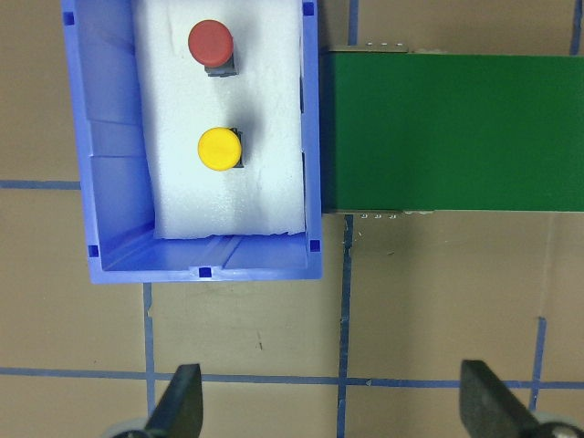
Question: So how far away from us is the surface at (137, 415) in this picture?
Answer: 18.1 in.

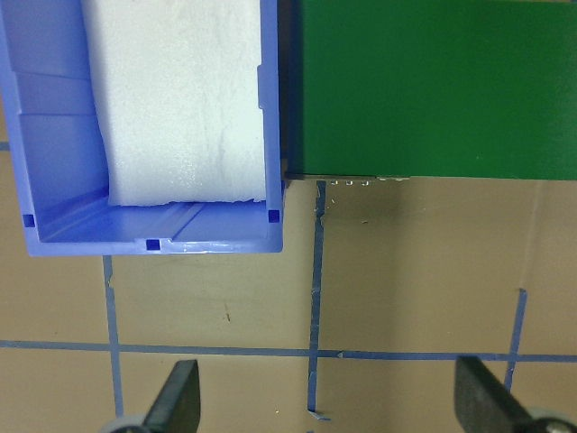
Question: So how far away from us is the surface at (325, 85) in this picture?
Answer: 14.1 in.

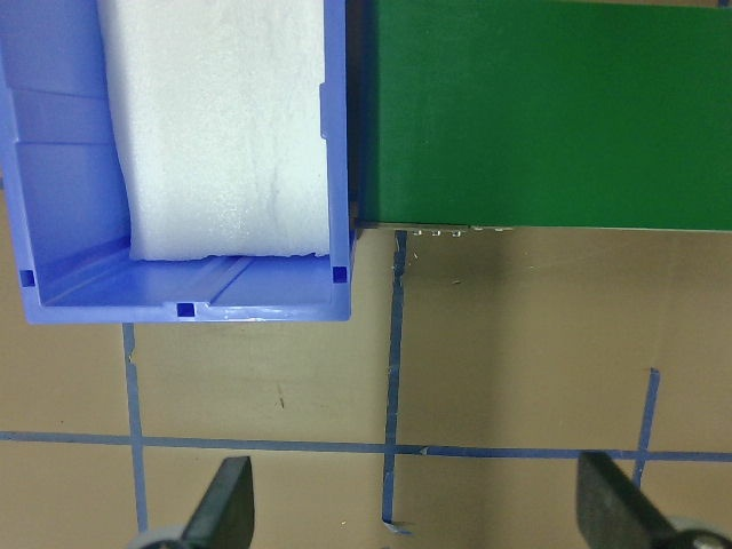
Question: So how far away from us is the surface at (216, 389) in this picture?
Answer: 19.3 in.

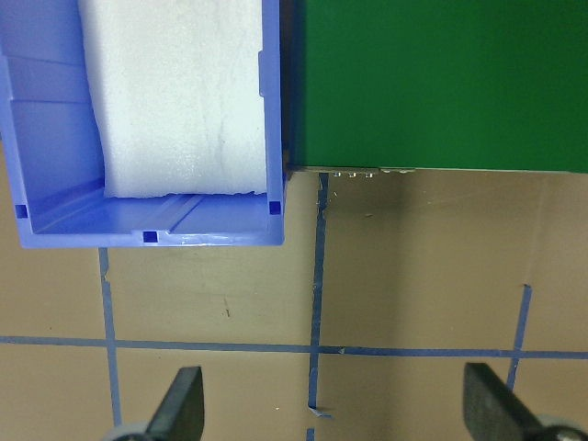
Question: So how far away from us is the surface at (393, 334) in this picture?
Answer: 19.7 in.

